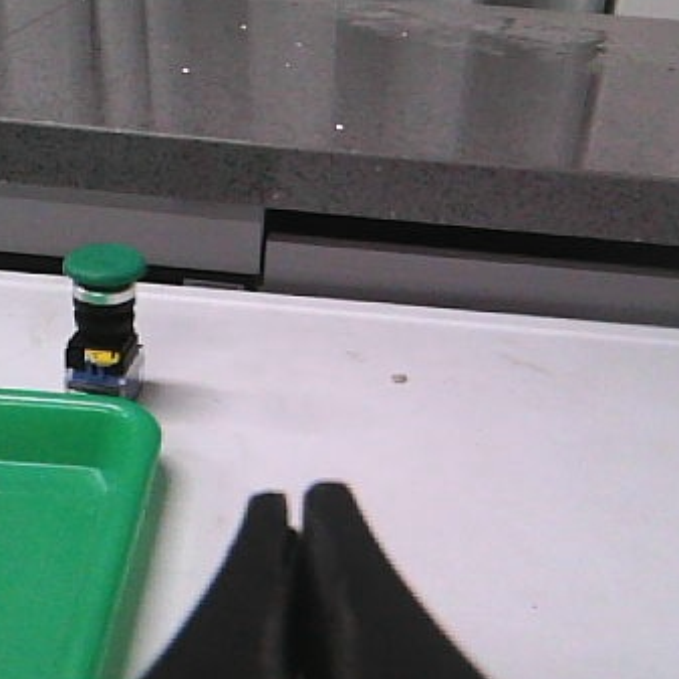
Operator: Are my fingertips within 15 centimeters of the green button?
Robot: no
